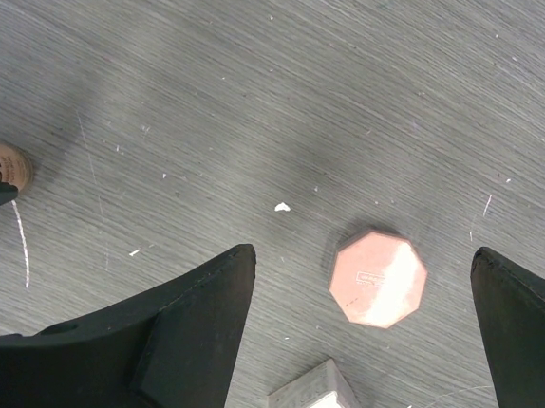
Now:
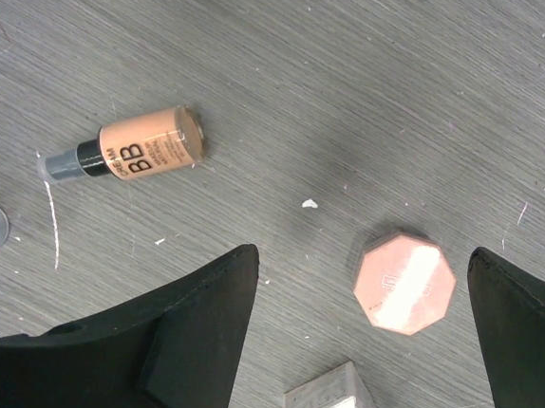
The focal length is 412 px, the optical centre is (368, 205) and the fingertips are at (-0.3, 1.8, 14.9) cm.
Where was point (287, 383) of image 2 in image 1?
[269, 385]
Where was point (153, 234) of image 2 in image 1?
[126, 245]
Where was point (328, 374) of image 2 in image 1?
[310, 372]
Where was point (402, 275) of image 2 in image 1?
[375, 271]
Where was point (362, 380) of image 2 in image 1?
[343, 376]
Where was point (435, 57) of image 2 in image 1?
[396, 60]
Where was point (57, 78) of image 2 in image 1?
[19, 94]
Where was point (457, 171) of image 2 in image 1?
[423, 168]
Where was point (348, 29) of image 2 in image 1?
[311, 37]
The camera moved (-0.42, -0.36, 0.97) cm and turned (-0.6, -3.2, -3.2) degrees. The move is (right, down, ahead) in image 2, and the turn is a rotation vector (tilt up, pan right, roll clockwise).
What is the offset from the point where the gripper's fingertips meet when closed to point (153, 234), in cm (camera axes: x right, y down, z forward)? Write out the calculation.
In image 1: (126, 245)
Lens distortion: small
Without the rotation = (126, 245) rotated by (0.6, 3.2, 3.2) degrees = (155, 227)
Shift in y = 227 - 234 = -7 px, too small to triangulate
Estimated depth ≈ 28.2 cm
Right of the camera = (x - centre x) · depth / focal length = (153 - 368) · 28.2 / 412 = -14.7 cm
Down from the camera = (y - centre y) · depth / focal length = (234 - 205) · 28.2 / 412 = 2.0 cm
Offset = (right, down, depth) - fingertips = (-14.7, 2.0, 28.2) - (-0.3, 1.8, 14.9) = (-14.4, 0.2, 13.3) cm
Is that point where the fingertips would close? no
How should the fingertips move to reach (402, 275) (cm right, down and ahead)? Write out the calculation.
In image 1: (375, 271)
Lens distortion: small
Without the rotation = (375, 271) rotated by (0.6, 3.2, 3.2) degrees = (394, 268)
Shift in x = 394 - 402 = -8 px, too small to triangulate
Estimated depth ≈ 26.7 cm
Right of the camera = (x - centre x) · depth / focal length = (402 - 368) · 26.7 / 412 = 2.2 cm
Down from the camera = (y - centre y) · depth / focal length = (275 - 205) · 26.7 / 412 = 4.5 cm
Offset = (right, down, depth) - fingertips = (2.2, 4.5, 26.7) - (-0.3, 1.8, 14.9) = (2.5, 2.7, 11.8) cm
Is that point where the fingertips would close? no
